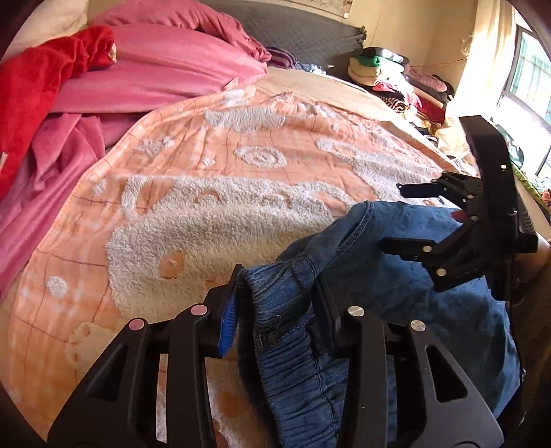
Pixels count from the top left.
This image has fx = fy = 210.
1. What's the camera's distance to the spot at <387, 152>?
405 millimetres.
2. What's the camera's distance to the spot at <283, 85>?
738 millimetres.
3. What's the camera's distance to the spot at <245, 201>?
208 millimetres.
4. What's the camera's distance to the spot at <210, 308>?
78 millimetres.
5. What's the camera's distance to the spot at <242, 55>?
524 millimetres.
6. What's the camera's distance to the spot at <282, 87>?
704 millimetres.
